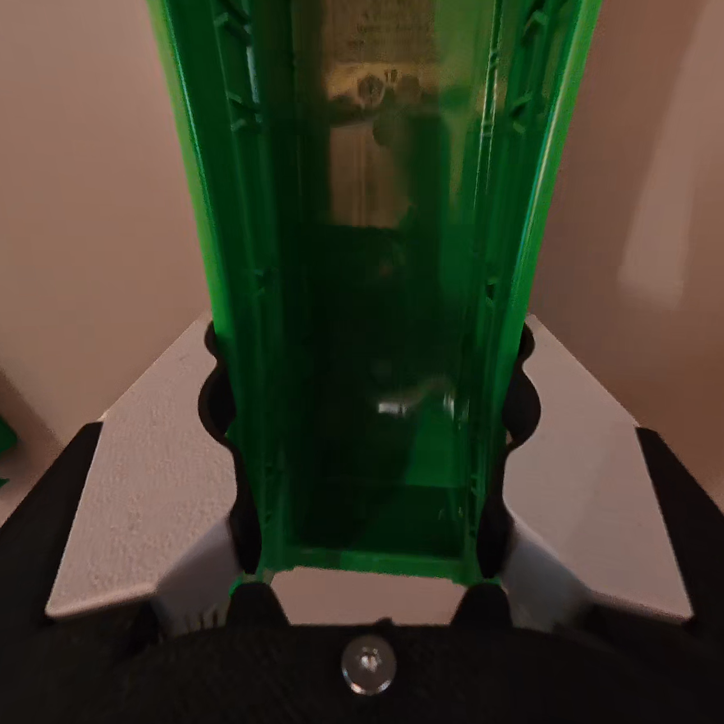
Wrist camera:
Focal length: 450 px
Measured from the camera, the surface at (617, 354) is 219 mm away.
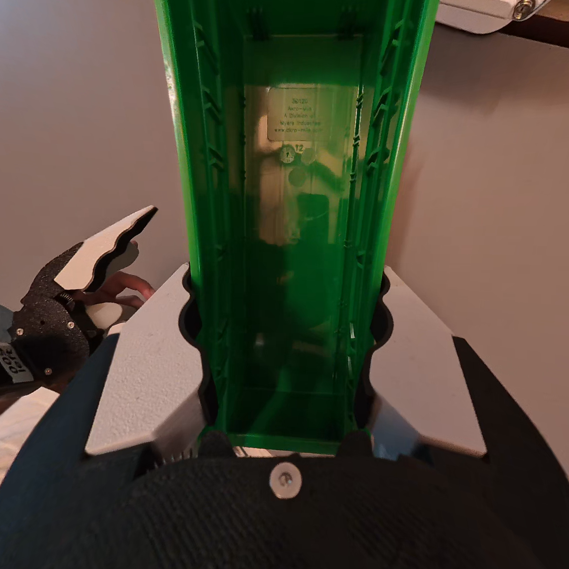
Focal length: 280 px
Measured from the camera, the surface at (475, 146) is 290 mm away.
